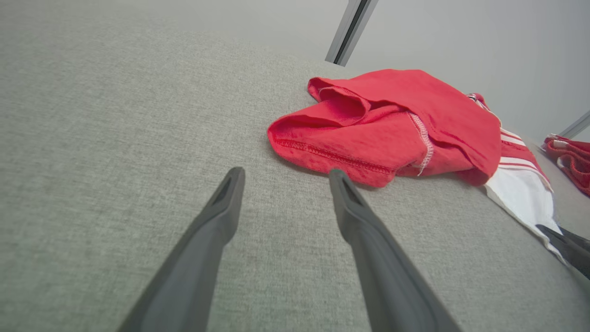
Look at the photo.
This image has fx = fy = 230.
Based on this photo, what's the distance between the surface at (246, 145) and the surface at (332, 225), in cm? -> The distance is about 8.2 centimetres.
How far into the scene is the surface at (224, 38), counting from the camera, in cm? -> 30.4 centimetres from the camera.
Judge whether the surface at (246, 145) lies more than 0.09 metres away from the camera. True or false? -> True.
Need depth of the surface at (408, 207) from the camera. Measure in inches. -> I'd estimate 6.8 inches.
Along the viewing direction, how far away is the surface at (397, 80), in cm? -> Around 24.4 centimetres.
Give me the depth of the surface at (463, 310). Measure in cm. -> Its depth is about 13.3 centimetres.
